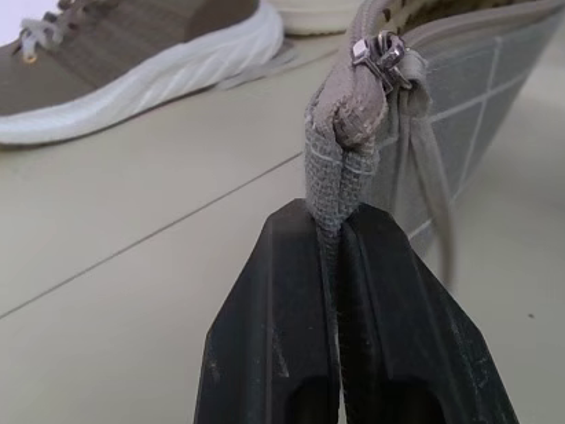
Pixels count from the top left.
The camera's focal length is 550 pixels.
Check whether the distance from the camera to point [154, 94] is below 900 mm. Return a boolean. True
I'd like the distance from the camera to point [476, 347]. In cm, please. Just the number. 6.6
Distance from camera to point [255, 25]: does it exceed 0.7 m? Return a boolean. False
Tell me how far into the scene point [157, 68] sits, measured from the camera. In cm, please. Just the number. 36.8
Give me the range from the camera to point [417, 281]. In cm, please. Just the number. 7.0
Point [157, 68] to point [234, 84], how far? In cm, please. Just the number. 5.8
